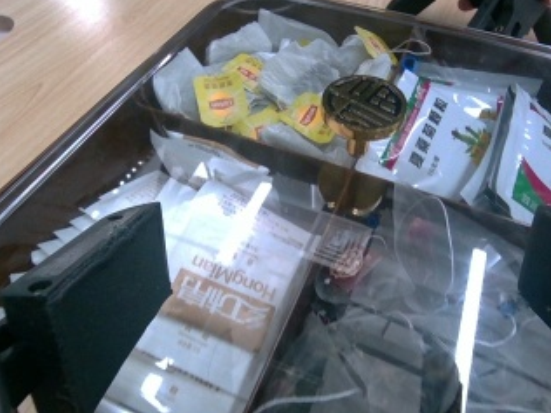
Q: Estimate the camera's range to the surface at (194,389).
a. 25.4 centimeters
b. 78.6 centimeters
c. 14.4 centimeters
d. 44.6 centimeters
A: c
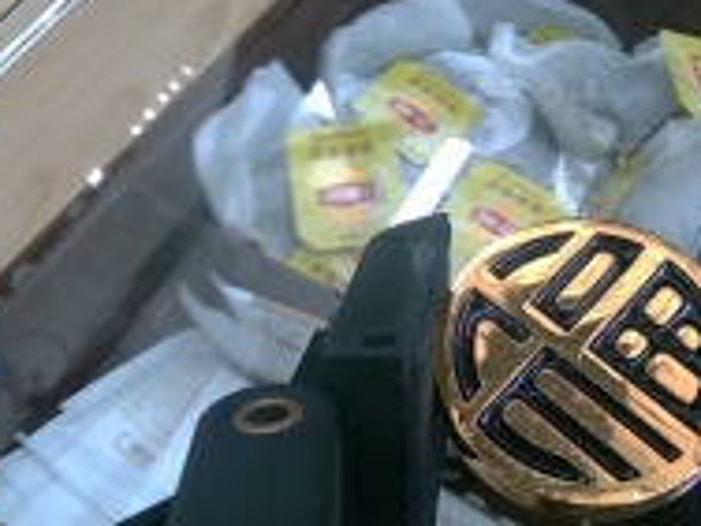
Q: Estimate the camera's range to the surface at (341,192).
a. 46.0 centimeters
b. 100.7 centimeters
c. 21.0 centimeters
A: c
